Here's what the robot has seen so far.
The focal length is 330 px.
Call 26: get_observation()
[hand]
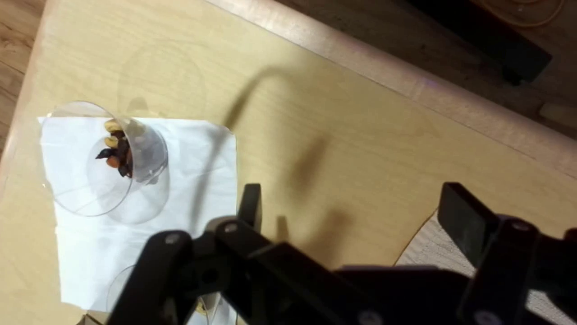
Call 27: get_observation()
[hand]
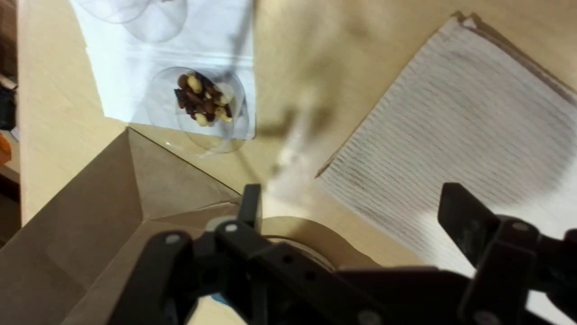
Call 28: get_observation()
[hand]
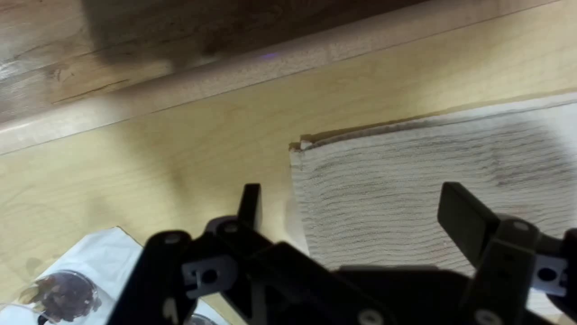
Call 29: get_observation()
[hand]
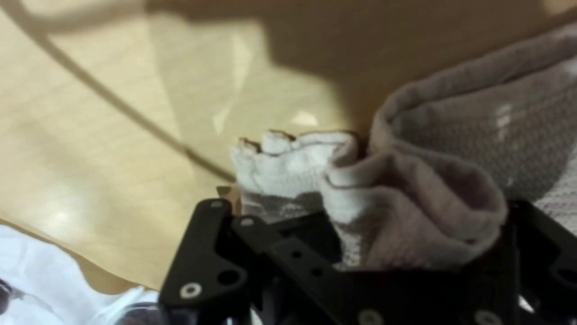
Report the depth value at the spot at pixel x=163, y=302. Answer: 8.1cm.
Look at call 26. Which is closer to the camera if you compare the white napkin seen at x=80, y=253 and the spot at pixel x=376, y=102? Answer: The spot at pixel x=376, y=102.
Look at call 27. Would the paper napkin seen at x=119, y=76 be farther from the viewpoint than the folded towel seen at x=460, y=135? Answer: Yes.
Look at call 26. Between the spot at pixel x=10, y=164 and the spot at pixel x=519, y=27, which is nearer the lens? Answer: The spot at pixel x=10, y=164.
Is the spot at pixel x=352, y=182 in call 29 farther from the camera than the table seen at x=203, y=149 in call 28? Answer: No.
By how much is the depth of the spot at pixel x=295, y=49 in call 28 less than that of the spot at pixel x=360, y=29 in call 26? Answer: 79.1cm.
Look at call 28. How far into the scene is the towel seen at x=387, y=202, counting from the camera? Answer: 31.4cm.
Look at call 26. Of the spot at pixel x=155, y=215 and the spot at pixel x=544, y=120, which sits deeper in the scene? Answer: The spot at pixel x=544, y=120.
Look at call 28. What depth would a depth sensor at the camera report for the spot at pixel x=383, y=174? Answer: 30.6cm.
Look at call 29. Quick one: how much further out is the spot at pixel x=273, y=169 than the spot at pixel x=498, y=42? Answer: 3.3cm.
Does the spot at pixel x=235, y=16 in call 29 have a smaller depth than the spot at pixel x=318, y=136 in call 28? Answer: Yes.
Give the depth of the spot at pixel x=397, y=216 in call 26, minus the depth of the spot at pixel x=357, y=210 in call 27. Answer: -12.1cm.
